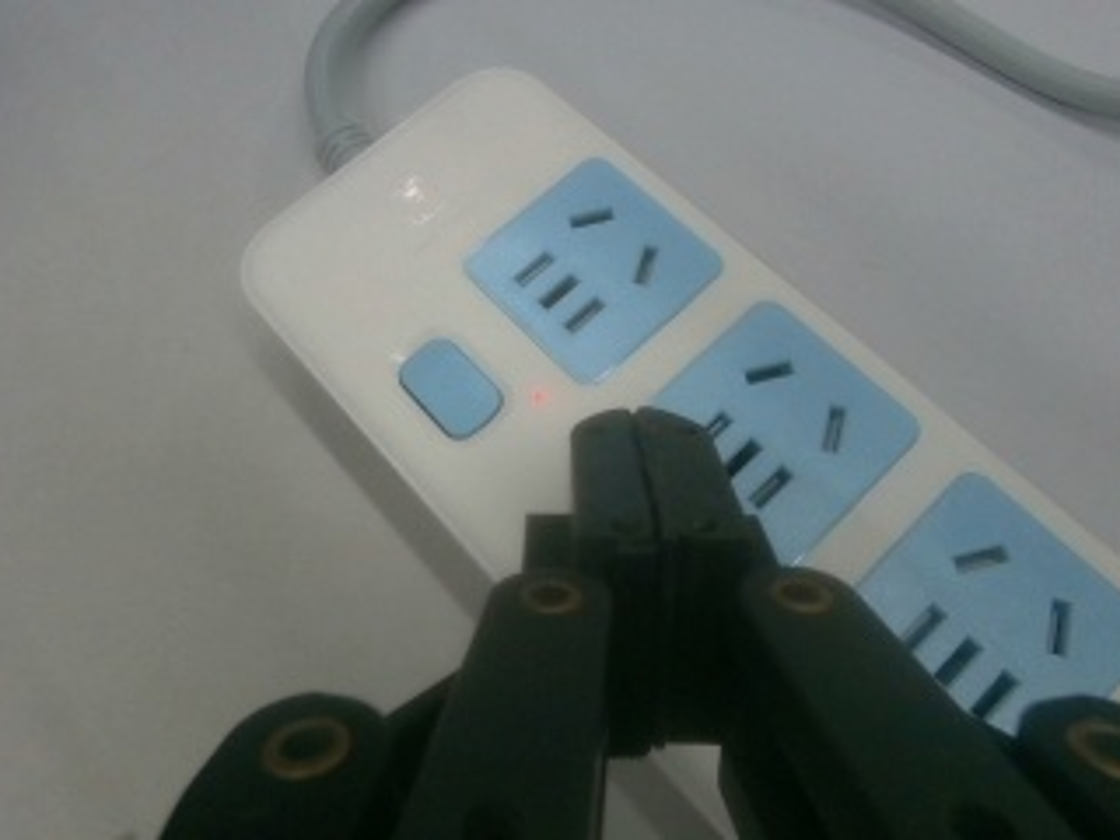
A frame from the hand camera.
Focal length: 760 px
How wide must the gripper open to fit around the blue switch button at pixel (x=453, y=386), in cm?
About 1.2 centimeters, judging by the image.

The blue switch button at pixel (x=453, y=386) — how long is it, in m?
close to 0.017 meters

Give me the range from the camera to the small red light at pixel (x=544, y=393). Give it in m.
About 0.125 meters from the camera.

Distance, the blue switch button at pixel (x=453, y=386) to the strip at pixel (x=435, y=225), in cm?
I'd say 3.2 centimeters.

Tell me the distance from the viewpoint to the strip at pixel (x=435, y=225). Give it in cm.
13.8 centimeters or so.

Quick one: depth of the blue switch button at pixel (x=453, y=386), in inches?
The depth is 5.0 inches.

